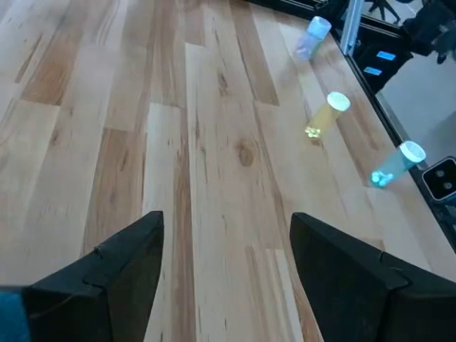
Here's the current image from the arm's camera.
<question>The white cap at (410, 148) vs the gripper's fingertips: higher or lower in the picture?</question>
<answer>In the picture, the white cap at (410, 148) appears higher than the gripper's fingertips.</answer>
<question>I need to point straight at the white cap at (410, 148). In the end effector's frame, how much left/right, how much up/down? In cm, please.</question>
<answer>It's 22.2 cm right and 3.6 cm down.</answer>
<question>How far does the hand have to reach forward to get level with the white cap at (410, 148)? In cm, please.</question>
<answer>Something like 24.0 cm.</answer>
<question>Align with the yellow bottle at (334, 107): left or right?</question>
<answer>Going by the photo, right.</answer>
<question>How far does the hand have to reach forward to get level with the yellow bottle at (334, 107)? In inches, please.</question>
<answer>Looks like 10.5 in.</answer>
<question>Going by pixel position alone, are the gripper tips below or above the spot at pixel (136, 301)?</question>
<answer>In the picture, the gripper tips are above the spot at pixel (136, 301).</answer>
